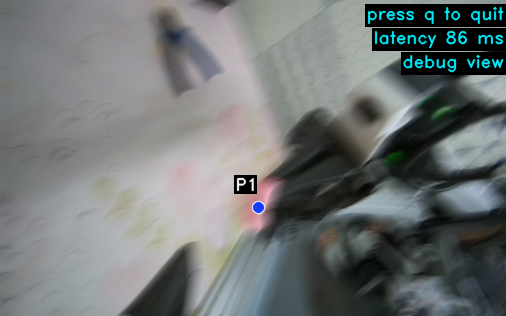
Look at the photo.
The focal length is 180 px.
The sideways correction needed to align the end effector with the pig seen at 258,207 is 0.8 centimeters to the right.
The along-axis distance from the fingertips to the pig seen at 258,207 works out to 5.3 centimeters.
